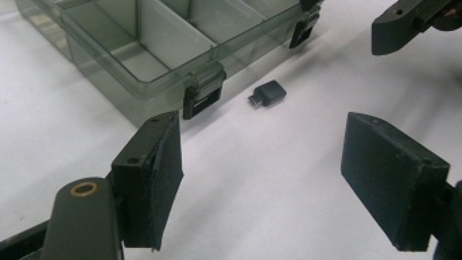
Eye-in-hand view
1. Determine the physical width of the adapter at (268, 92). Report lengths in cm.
About 1.6cm
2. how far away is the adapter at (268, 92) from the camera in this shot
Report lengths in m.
About 0.197m
